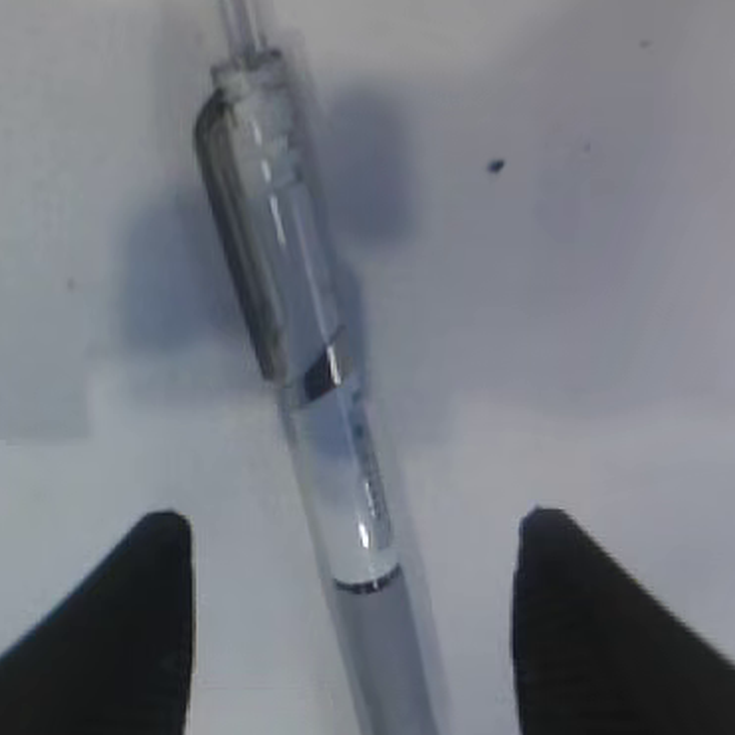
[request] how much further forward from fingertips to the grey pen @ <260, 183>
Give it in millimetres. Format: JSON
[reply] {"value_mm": 37}
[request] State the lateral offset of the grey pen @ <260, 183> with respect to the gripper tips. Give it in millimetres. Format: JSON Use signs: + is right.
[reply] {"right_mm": -14}
